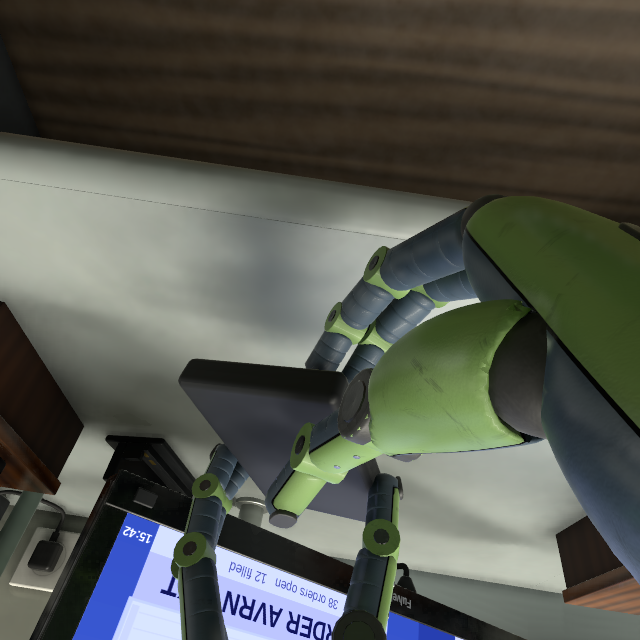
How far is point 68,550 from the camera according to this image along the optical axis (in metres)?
0.724

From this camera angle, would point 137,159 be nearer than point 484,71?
Yes

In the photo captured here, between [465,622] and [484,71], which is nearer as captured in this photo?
[465,622]

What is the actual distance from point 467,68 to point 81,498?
3.827 ft

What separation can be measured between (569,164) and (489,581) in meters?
1.020

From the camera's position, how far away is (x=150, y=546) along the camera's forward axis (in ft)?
0.925

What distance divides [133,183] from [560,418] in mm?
251

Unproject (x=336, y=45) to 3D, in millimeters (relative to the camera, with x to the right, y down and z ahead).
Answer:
(38, -635, 1050)

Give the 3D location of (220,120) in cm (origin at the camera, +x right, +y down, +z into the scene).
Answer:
(-26.8, -53.6, 122.0)

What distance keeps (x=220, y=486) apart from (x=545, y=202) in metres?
0.202

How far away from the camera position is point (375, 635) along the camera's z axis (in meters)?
0.171

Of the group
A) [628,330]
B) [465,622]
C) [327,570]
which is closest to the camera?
[628,330]

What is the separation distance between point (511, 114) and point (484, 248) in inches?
47.55

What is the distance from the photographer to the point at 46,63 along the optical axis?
116.4cm

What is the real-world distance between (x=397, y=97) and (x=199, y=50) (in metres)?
0.493

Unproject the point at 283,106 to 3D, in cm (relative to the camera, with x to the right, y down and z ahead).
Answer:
(-9.4, -55.1, 117.1)

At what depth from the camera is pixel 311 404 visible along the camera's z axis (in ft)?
0.594

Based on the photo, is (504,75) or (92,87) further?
(92,87)

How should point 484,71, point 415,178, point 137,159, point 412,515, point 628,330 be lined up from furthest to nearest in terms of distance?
point 415,178 > point 484,71 > point 412,515 > point 137,159 > point 628,330

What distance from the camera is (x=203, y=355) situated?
36.5 centimetres

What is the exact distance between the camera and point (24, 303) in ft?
1.126

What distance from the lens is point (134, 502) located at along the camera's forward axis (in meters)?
0.284

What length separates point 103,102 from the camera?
1.223 m
